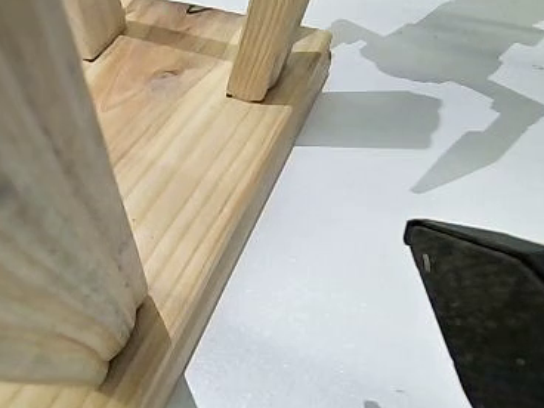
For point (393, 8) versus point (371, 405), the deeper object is point (393, 8).
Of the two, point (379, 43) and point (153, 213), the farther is point (379, 43).
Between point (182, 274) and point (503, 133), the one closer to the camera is point (182, 274).
